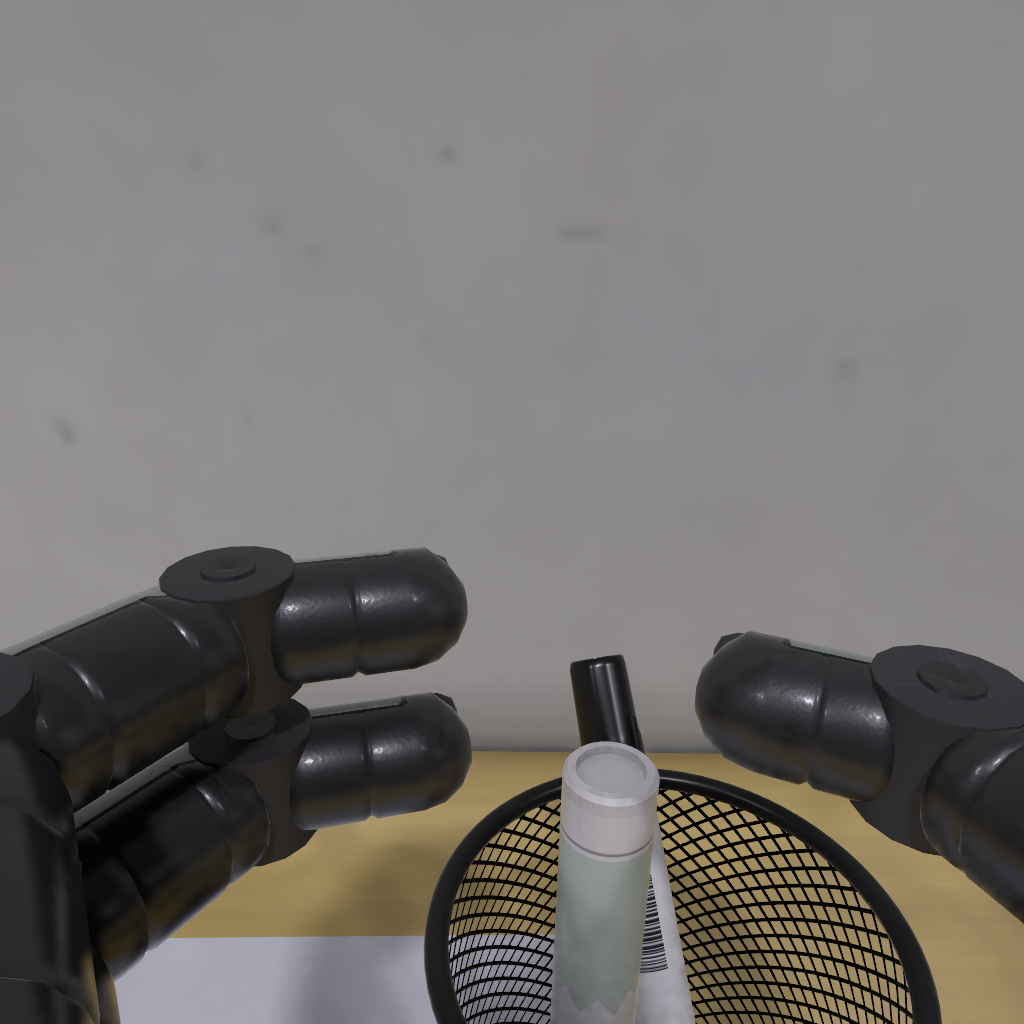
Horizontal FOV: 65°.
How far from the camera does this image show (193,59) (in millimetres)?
259

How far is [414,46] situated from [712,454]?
176 millimetres

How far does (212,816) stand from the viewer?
9.4cm

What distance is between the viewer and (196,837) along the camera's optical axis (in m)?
0.092

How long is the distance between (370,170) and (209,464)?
125 mm

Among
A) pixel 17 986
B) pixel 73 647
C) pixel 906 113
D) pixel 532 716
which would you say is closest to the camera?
pixel 17 986

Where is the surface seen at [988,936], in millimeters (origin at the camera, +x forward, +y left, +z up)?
(268, -160, -143)

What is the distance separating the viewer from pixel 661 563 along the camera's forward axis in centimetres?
32.5

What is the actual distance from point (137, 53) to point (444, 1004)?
285 mm

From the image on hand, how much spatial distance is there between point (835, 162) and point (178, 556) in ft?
0.935

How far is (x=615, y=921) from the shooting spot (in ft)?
0.413

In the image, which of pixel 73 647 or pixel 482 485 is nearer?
pixel 73 647

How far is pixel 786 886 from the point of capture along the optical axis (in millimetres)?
185

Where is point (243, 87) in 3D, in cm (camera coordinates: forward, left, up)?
(26.2, 8.8, 13.9)

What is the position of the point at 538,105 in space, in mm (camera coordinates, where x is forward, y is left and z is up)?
(264, -9, 135)

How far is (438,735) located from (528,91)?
229 millimetres

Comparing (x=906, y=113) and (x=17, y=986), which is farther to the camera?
(x=906, y=113)

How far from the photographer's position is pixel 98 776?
7.8cm

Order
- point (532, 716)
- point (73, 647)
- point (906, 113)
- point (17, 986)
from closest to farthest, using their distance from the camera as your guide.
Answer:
1. point (17, 986)
2. point (73, 647)
3. point (906, 113)
4. point (532, 716)

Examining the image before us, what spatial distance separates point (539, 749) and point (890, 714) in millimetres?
278

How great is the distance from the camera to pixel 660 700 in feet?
1.142

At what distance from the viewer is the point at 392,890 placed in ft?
0.922
